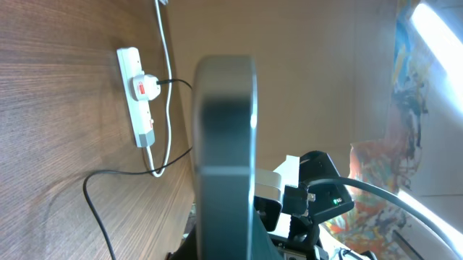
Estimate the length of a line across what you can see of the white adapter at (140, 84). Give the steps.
Actual span: about 20.1 cm
Edges: (133, 47), (153, 142)
Span in the image = sqrt((153 - 133)^2 + (142 - 47)^2) = 97 px
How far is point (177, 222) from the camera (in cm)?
70.7
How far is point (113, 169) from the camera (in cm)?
39.7
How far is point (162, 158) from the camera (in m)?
0.628
